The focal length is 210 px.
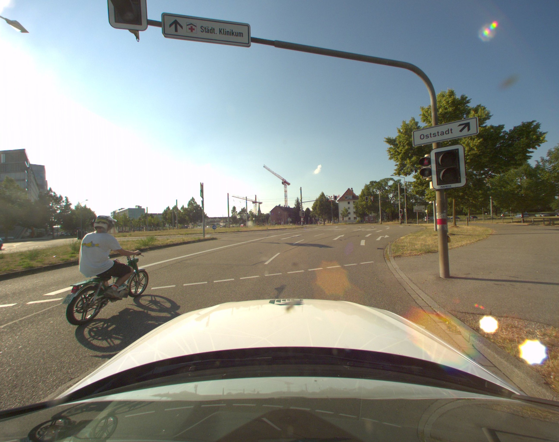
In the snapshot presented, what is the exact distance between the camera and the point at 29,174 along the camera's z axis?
7607 centimetres

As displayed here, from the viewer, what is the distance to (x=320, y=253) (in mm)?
9458

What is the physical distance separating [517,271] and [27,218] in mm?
72009

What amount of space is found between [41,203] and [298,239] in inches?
2655

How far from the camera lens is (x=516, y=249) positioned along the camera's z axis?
799 cm

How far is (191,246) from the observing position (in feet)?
44.9

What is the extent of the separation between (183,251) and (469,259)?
12.5 metres

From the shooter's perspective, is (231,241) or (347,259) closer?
(347,259)

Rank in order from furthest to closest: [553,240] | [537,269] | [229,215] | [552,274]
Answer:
[229,215], [553,240], [537,269], [552,274]

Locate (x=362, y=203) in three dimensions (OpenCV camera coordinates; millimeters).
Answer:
(22270, -4556, 58727)

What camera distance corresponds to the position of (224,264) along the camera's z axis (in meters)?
7.48

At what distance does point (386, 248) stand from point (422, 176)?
5.99 metres

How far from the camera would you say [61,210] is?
172ft

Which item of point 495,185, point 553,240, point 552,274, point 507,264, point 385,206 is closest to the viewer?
point 552,274

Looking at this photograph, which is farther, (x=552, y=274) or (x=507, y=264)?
(x=507, y=264)

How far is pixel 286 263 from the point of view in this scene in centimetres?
755

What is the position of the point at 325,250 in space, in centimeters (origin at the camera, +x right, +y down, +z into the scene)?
(210, 151, 1044)

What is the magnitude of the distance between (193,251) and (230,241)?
528 centimetres

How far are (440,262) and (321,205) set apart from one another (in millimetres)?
69271

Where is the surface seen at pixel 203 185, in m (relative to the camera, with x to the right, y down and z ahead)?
(-7.29, -3.09, 19.12)

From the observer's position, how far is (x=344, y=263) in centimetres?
723

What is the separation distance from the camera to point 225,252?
10.5 m
